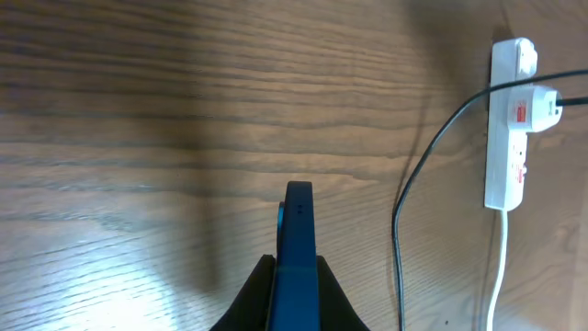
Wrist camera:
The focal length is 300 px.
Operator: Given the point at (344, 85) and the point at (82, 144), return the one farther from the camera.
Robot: The point at (344, 85).
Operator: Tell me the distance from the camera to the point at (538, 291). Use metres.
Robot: 0.547 m.
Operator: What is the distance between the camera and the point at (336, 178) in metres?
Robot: 0.239 m.
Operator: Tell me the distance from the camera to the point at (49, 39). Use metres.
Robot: 0.134 m.
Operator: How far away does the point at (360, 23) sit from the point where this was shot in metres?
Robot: 0.236 m.
